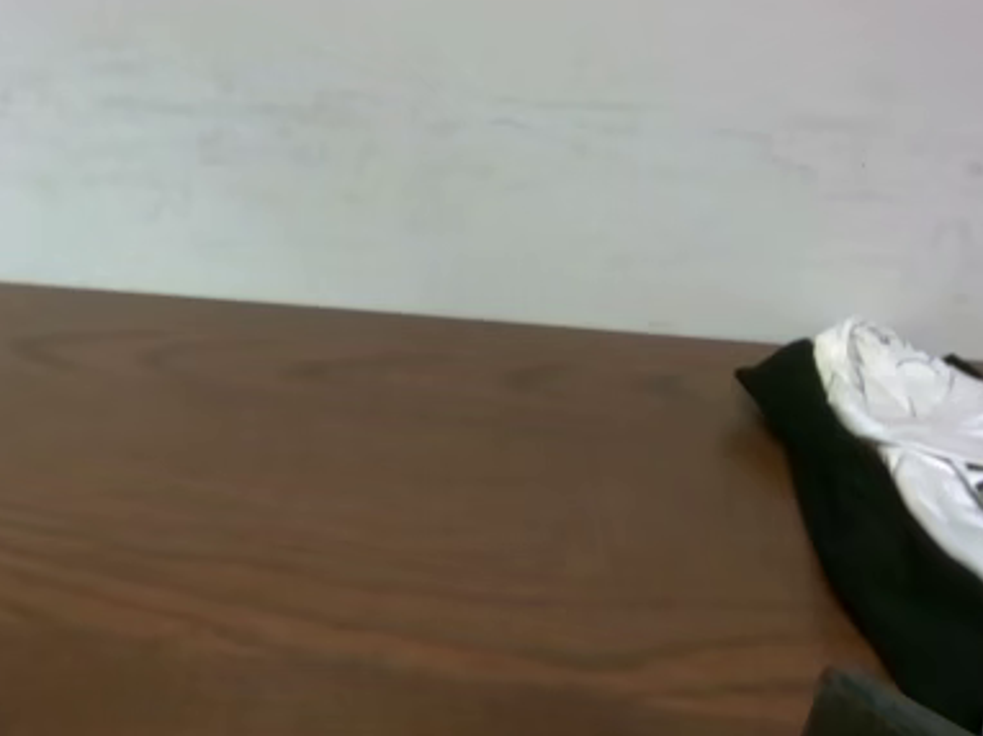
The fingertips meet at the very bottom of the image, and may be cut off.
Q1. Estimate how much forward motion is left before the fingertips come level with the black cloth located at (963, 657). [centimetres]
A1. 17.7

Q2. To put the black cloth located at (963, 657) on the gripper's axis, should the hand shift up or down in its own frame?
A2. down

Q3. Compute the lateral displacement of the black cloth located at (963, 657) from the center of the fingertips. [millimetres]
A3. right: 213

